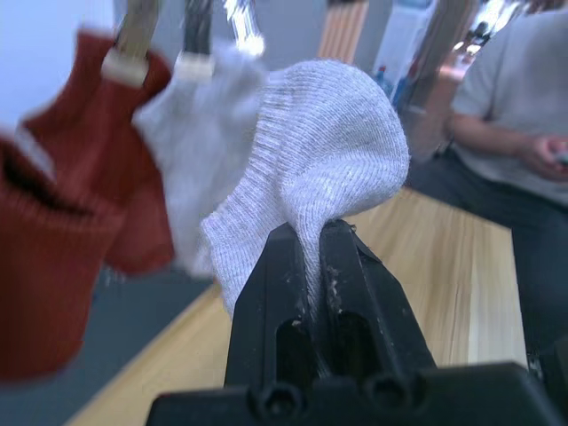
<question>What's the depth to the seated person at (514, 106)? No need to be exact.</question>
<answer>84 centimeters</answer>
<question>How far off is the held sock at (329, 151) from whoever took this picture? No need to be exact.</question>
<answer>10 centimeters</answer>
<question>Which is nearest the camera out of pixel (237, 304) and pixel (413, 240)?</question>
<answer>pixel (237, 304)</answer>
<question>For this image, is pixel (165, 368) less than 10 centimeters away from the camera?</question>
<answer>no</answer>
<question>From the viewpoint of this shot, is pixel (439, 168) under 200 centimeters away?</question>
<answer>yes</answer>
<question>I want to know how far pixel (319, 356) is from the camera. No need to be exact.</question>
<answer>7 centimeters</answer>
